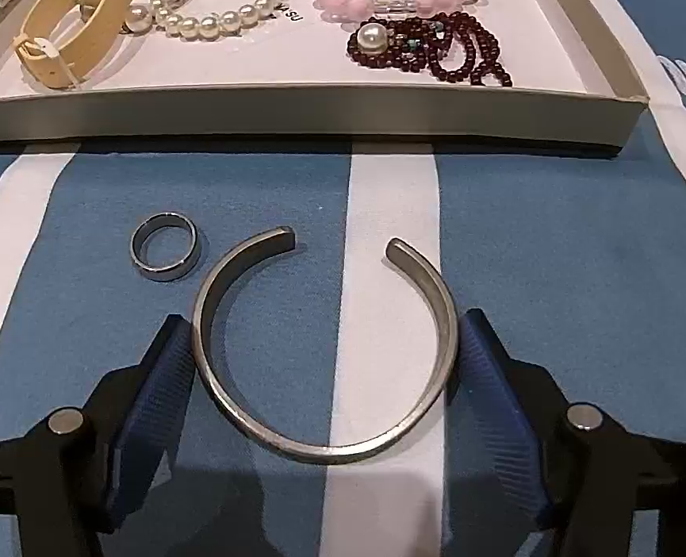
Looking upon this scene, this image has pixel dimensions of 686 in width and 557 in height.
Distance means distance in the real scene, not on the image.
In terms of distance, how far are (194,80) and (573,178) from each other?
0.15m

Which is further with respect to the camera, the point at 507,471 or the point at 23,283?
the point at 23,283

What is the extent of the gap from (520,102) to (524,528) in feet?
0.41

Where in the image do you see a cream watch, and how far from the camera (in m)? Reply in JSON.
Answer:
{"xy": [78, 15], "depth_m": 0.211}

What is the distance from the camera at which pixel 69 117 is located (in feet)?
0.48

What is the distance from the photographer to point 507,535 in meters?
0.10

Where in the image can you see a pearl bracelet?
(219, 0)

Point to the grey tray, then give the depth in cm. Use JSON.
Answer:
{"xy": [280, 117], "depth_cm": 15.0}

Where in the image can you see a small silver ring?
(164, 247)

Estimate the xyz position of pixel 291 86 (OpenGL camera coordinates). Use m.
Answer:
(-0.015, 0.057, -0.137)

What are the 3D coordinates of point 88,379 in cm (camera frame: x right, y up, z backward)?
(-6.9, -3.0, -12.1)

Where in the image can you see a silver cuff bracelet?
(327, 350)

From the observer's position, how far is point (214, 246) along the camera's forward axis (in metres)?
0.14

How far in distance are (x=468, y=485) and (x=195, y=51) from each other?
19.2 cm

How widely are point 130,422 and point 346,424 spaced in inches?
2.17

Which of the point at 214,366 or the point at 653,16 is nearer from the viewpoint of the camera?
the point at 214,366

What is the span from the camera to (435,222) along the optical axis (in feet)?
0.48

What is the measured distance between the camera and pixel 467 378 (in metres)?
0.12

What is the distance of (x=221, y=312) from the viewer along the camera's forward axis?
5.23 inches

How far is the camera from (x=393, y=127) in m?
0.15

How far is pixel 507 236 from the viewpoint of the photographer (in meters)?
0.14

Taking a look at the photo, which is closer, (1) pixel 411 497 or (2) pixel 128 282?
(1) pixel 411 497
